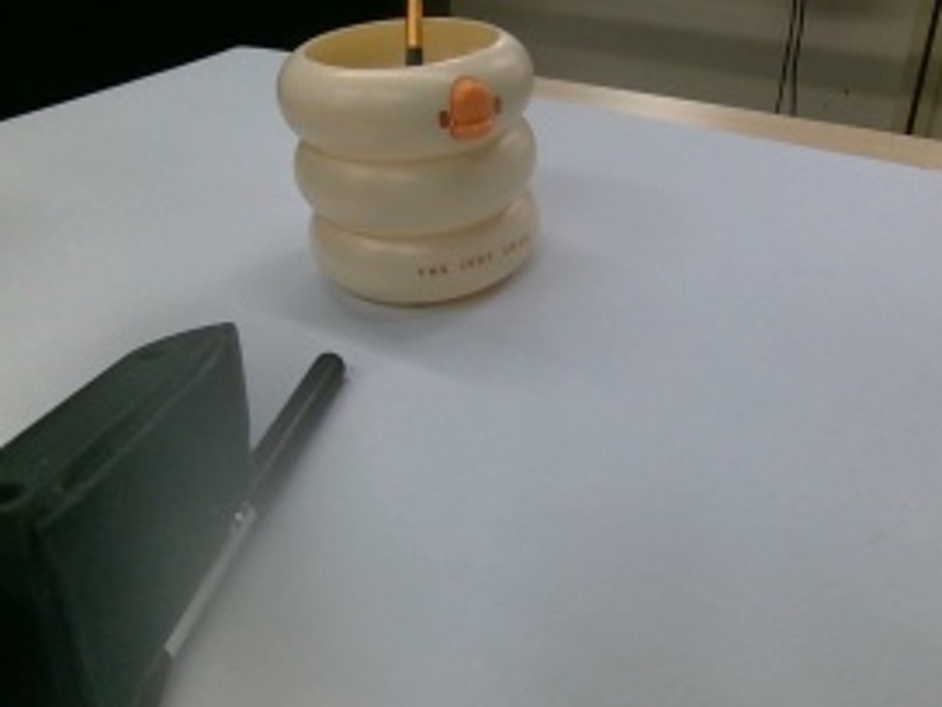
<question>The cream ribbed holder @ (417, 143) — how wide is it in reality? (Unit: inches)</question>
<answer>Approx. 3.8 in</answer>
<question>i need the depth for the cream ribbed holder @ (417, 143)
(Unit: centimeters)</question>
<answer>Approx. 27.2 cm</answer>
